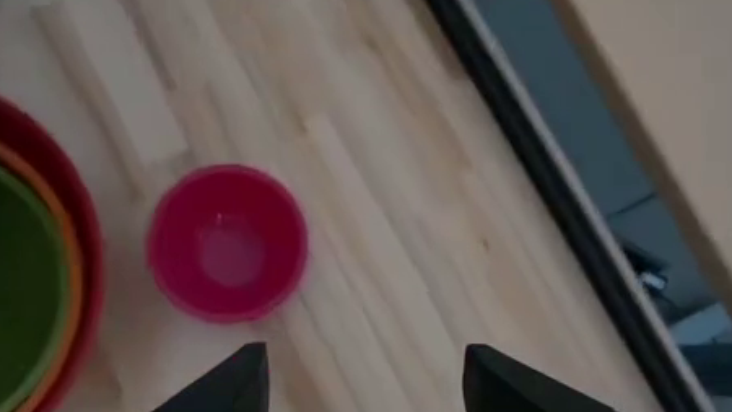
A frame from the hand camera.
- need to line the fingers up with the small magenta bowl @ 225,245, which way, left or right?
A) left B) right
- A
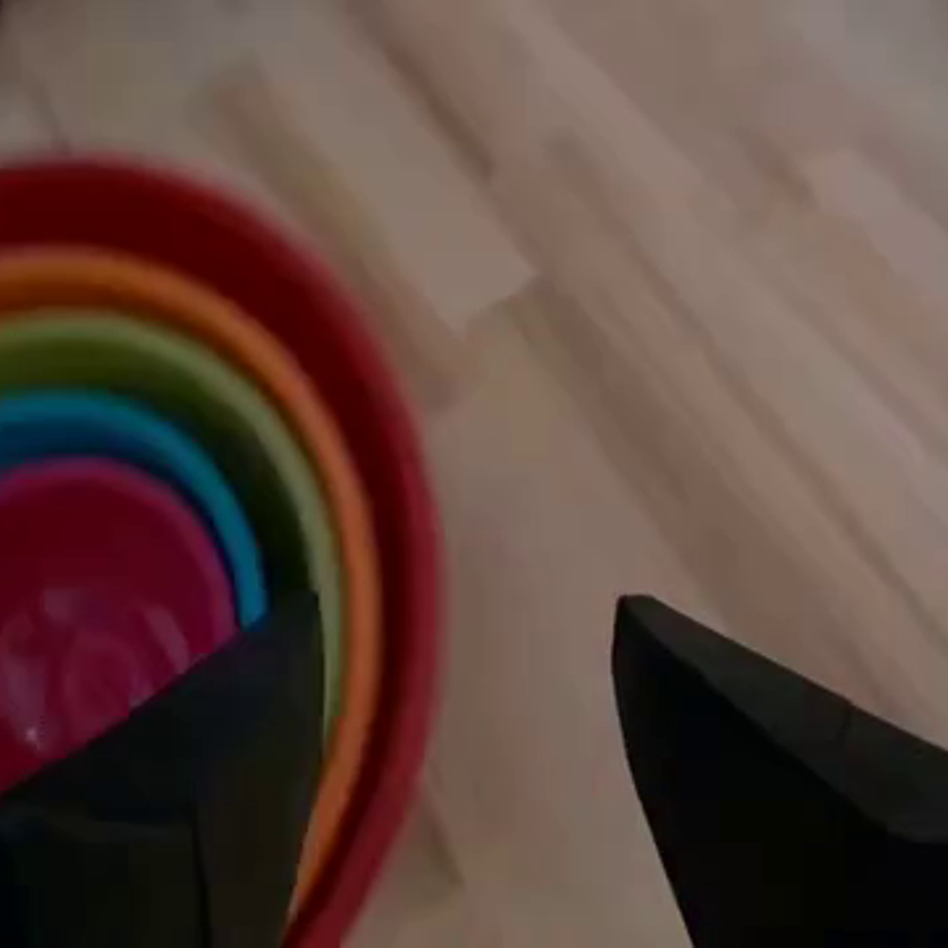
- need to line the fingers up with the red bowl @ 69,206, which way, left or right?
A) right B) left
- B
